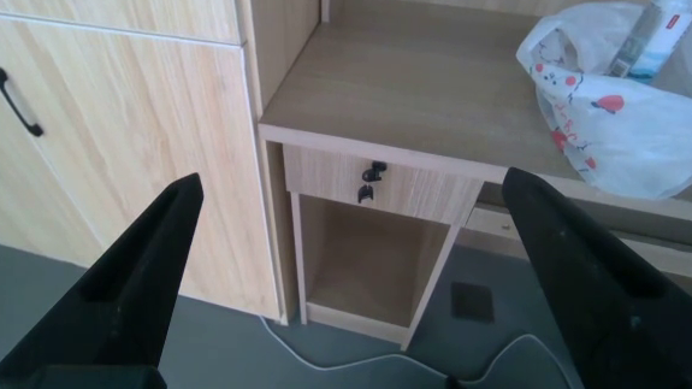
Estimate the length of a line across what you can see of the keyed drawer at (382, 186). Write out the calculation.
Real size: about 26.8 cm
Endpoints: (285, 168), (473, 203)
Size in the image = sqrt((473 - 285)^2 + (203 - 168)^2) = 191 px
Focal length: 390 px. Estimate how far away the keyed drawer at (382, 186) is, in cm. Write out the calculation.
Depth = focal length * real size / size in the image = 390 * 26.8 / 191 = 54.7 cm
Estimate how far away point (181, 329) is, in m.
0.977
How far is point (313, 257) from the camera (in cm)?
83.9
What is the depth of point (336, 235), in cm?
101.7
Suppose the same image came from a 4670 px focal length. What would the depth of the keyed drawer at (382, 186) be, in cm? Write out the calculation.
Depth = focal length * real size / size in the image = 4670 * 26.8 / 191 = 655.3 cm
